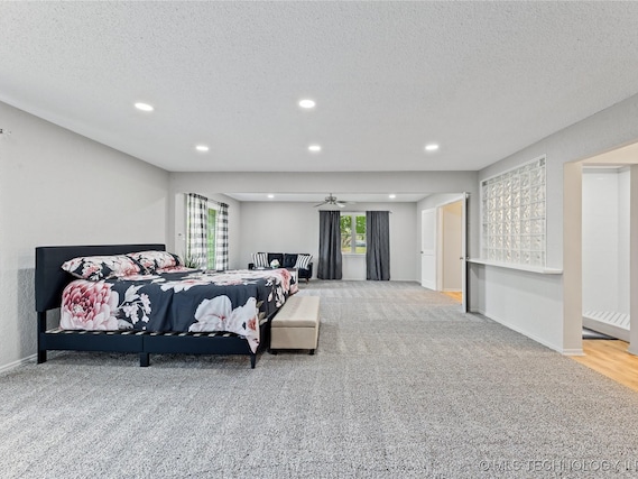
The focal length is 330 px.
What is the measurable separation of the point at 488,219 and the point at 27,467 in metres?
5.64

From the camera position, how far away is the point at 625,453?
1.77m

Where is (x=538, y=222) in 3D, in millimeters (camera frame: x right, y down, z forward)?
(2636, -203, 3865)

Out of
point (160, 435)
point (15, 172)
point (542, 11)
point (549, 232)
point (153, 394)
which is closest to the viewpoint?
point (542, 11)

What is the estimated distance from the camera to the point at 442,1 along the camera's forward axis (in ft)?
5.10

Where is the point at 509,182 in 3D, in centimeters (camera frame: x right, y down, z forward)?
(267, -80, 452)

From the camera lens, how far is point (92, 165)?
13.0ft

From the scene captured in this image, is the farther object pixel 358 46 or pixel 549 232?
pixel 549 232

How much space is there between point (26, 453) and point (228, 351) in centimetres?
143

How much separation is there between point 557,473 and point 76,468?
2436 mm

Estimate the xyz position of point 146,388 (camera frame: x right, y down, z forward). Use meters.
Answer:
(-1.36, 1.17, 2.60)

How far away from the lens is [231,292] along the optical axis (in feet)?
10.00

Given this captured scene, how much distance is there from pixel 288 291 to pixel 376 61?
3171 millimetres

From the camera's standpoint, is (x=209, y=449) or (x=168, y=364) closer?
(x=209, y=449)

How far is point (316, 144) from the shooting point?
390 centimetres

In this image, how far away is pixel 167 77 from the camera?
91.8 inches

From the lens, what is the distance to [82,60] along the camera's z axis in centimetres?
213

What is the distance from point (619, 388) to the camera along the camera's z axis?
256 centimetres

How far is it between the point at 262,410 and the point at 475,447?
52.7 inches

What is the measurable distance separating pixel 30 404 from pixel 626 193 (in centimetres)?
642

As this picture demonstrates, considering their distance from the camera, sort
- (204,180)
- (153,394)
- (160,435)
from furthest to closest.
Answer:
(204,180)
(153,394)
(160,435)

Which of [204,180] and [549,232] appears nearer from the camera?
[549,232]

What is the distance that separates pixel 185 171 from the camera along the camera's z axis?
556 centimetres
